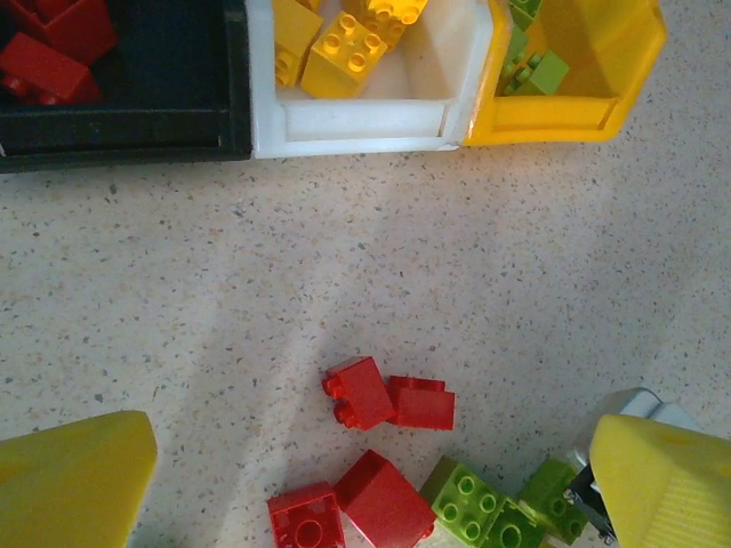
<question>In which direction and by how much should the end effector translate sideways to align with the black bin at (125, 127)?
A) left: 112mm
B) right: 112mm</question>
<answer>A</answer>
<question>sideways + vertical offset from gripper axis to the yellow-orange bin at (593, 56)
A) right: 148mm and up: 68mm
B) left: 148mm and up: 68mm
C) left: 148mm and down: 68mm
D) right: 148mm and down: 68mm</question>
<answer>A</answer>
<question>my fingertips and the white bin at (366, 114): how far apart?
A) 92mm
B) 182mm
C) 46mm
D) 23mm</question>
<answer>B</answer>
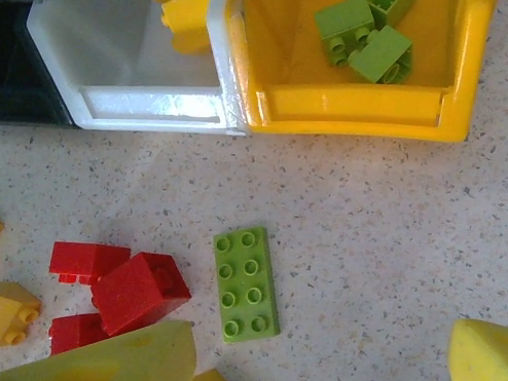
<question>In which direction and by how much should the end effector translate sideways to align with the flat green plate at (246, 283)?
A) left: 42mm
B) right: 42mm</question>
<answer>A</answer>
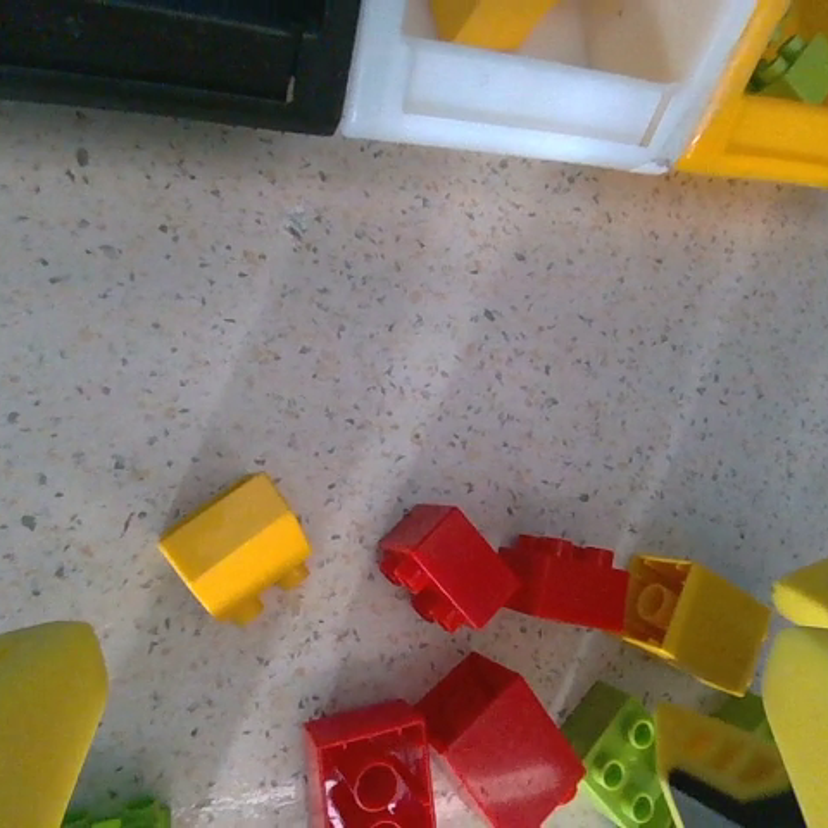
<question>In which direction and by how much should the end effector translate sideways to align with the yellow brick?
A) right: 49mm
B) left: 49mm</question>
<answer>B</answer>
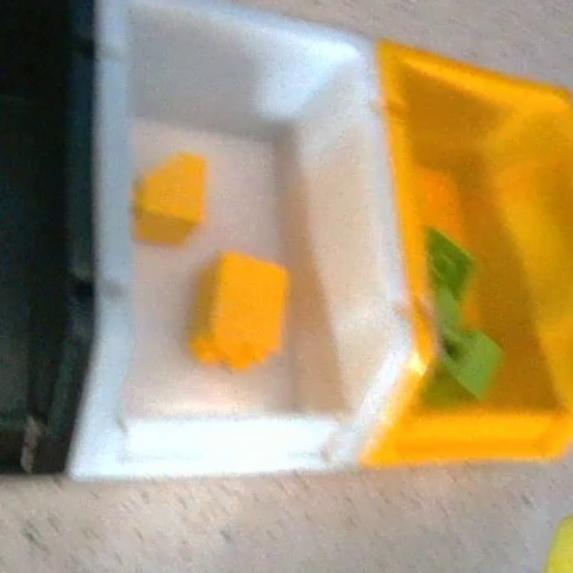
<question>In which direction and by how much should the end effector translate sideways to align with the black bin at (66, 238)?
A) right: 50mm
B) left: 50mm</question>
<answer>B</answer>
